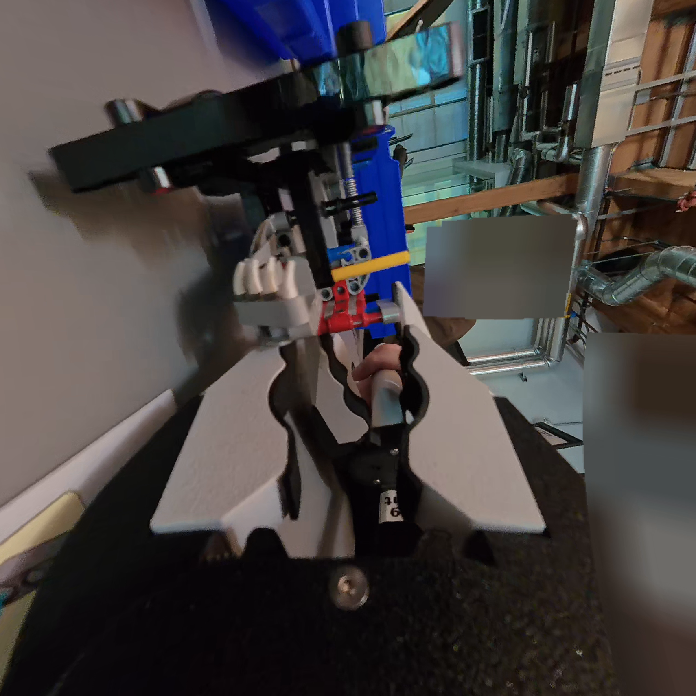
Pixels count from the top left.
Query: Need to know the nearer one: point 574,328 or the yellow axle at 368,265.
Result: The yellow axle at 368,265
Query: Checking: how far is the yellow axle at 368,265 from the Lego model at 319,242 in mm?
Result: 22 mm
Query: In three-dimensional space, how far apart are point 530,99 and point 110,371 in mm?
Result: 6027 mm
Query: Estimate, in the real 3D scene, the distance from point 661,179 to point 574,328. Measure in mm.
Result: 1659 mm
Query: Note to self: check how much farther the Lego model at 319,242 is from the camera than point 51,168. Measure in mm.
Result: 41 mm
